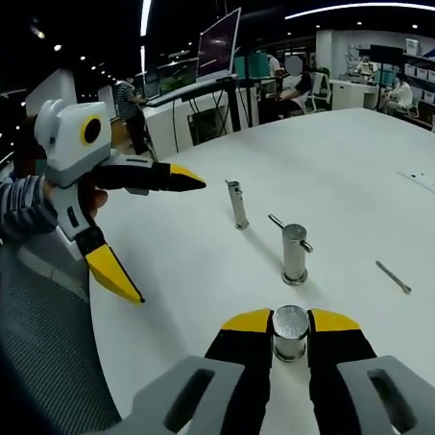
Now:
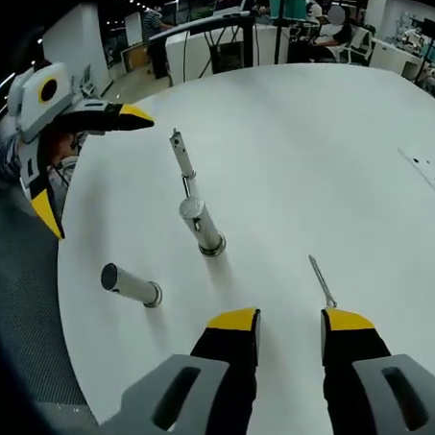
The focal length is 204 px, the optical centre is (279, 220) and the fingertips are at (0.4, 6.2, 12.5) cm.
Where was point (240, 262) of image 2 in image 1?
[326, 282]
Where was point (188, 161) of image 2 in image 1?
[242, 210]
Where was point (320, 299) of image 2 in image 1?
[397, 292]
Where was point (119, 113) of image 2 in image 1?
[170, 172]
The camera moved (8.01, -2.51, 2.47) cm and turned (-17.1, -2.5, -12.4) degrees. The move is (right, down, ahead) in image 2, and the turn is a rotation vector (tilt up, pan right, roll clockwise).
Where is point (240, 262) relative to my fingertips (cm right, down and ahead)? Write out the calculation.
Same point in image 1: (326, 282)
Lens distortion: small
Without the rotation = (326, 282) rotated by (17.1, 2.5, 12.4) degrees = (325, 229)
Shift in x = 325 - 240 = 85 px
Pixels from centre = 325 - 279 = 46 px
Depth = (focal length * move right - pixels from centre * move ahead) / shift = (204 * 8.01 - 46 * 2.47) / 85 = (1634.04 - 113.62) / 85 = 1520.42 / 85 = 17.9 cm
Right of the camera = (x - centre x) * depth / focal length = (240 - 279) * 17.9 / 204 = -3.4 cm
Down from the camera = (y - centre y) * depth / focal length = (262 - 220) * 17.9 / 204 = 3.7 cm
From the fingertips = (right, down, depth) - fingertips = (-3.4, 3.7, 17.9) - (0.4, 6.2, 12.5) = (-3.8, -2.5, 5.4) cm
Would the fingertips close on that exact spot? no
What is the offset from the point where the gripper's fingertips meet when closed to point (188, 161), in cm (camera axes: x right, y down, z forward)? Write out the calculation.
Same point in image 1: (242, 210)
Lens distortion: too large to triangulate
Estimated depth ~ 20.5 cm
Right of the camera ~ -10.1 cm
Down from the camera ~ -6.5 cm
From the fingertips = (right, down, depth) - fingertips = (-10.1, -6.5, 20.5) - (0.4, 6.2, 12.5) = (-10.5, -12.7, 8.0) cm
Would the fingertips close on that exact spot? no
